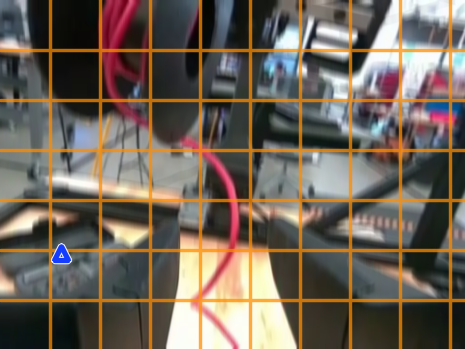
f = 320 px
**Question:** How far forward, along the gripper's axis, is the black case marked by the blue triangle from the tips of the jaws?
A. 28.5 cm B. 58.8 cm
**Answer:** A.

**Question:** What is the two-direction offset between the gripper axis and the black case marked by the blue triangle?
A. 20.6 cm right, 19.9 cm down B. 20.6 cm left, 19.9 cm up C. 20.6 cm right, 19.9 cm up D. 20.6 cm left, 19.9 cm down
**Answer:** D.

